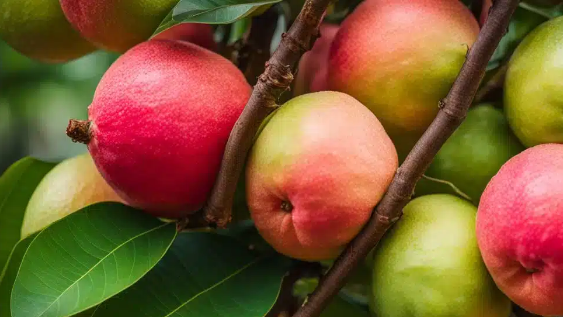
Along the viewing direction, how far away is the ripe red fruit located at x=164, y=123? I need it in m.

I'd say 0.444 m.

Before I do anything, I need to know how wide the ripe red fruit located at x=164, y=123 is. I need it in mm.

That'd be about 70 mm.

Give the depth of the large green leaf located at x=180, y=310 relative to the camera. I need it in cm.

About 46.4 cm from the camera.

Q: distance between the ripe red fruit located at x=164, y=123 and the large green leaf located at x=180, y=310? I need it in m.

Looks like 0.078 m.

